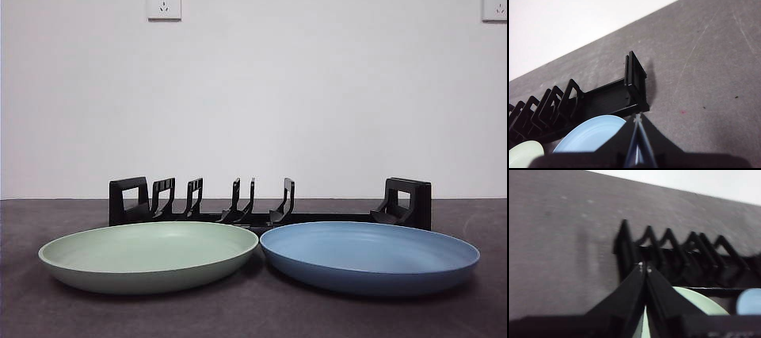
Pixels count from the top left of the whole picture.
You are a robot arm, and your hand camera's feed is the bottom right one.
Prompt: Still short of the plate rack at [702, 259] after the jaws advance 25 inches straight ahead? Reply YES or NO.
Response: NO.

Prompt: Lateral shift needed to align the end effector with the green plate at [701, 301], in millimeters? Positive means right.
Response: 99

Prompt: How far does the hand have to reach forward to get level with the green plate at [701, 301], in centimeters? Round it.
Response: 23

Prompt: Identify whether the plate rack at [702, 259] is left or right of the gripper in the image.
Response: right

